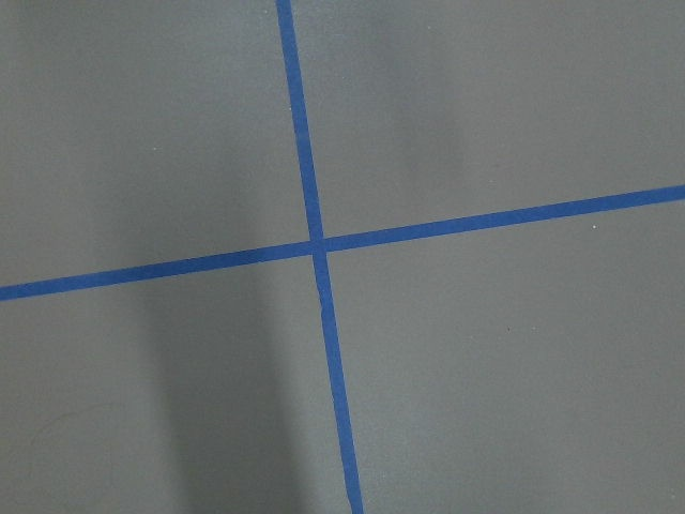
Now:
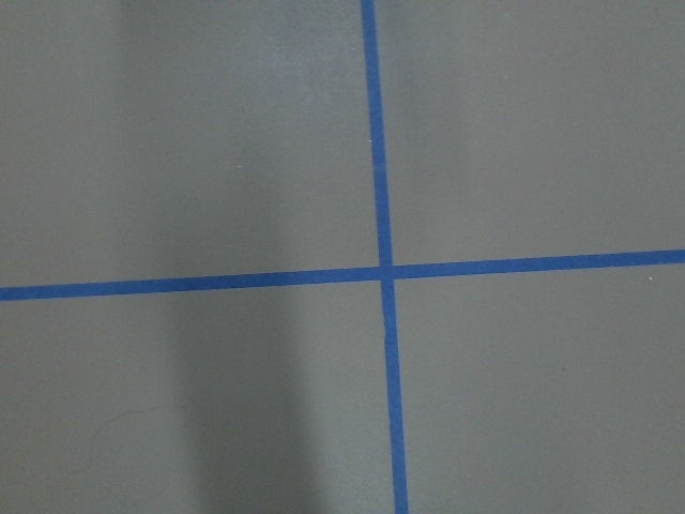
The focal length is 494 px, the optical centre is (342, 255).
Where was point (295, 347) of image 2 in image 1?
[230, 331]
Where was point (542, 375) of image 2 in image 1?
[488, 340]
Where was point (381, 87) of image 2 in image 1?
[297, 50]
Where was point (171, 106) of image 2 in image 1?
[78, 88]
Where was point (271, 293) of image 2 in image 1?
[199, 277]
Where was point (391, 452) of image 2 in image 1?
[337, 432]
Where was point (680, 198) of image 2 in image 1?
[621, 143]
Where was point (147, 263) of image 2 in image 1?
[67, 256]
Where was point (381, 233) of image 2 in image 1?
[309, 205]
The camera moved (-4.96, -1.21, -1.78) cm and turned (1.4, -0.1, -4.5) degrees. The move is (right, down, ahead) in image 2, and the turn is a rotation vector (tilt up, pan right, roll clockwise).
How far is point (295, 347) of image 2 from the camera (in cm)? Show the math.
In image 1: (230, 331)
Lens distortion: small
Corrected for the turn = (230, 331) rotated by (-1.4, 0.1, 4.5) degrees = (224, 334)
Disparity in x = 224 - 295 = -71 px
Pixels from centre = 224 - 342 = -118 px
Depth = (focal length * move right - pixels from centre * move ahead) / disparity = (494 * (-4.96) - (-118) * (-1.78)) / (-71) = (-2450.24 - 210.04) / (-71) = -2660.28 / (-71) = 37.5 cm
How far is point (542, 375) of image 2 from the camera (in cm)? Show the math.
In image 1: (488, 340)
Lens distortion: small
Corrected for the turn = (488, 340) rotated by (-1.4, 0.1, 4.5) degrees = (482, 364)
Disparity in x = 482 - 542 = -60 px
Pixels from centre = 482 - 342 = 140 px
Depth = (focal length * move right - pixels from centre * move ahead) / disparity = (494 * (-4.96) - 140 * (-1.78)) / (-60) = (-2450.24 - (-249.2)) / (-60) = -2201.04 / (-60) = 36.7 cm
